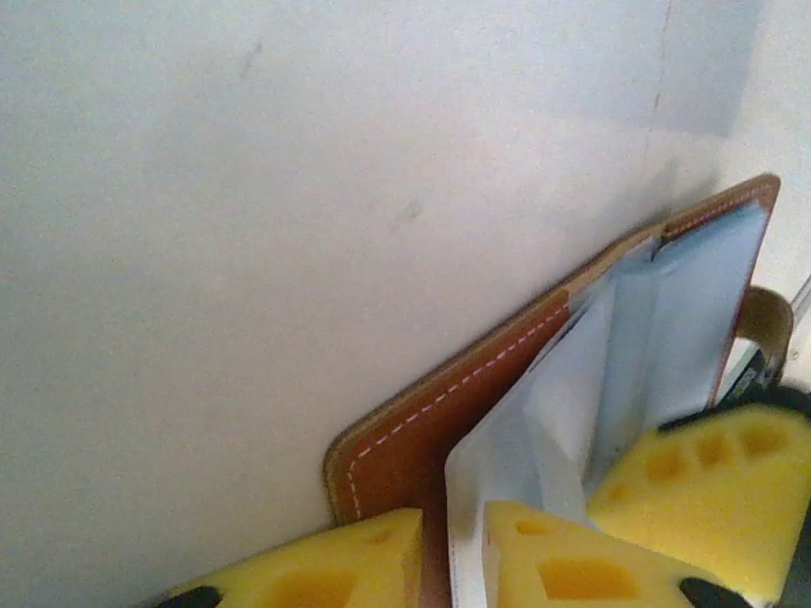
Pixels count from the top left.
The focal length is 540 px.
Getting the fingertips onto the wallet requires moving 2 inches to the right, 1 inch up and 2 inches forward.
